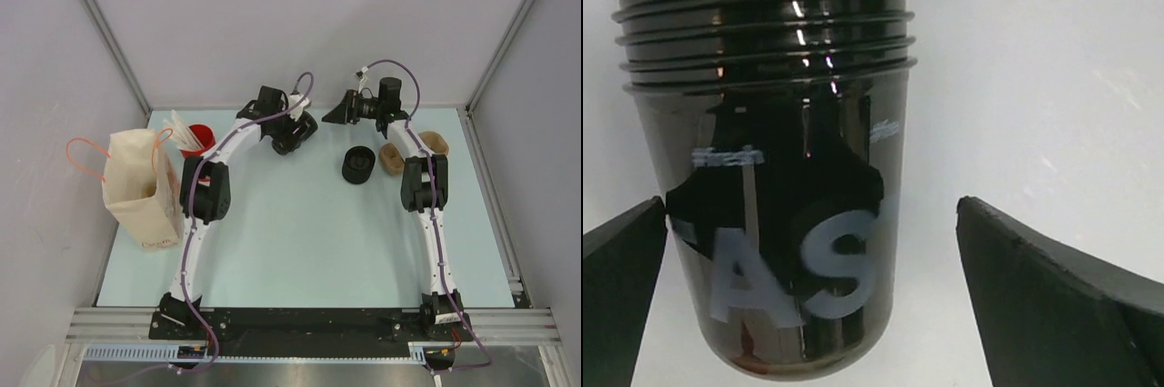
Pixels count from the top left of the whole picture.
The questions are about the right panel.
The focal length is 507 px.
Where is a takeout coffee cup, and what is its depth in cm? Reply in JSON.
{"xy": [784, 83], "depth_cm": 11.6}
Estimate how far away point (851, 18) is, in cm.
11.8
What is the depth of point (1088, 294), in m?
0.08
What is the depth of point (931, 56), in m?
0.19
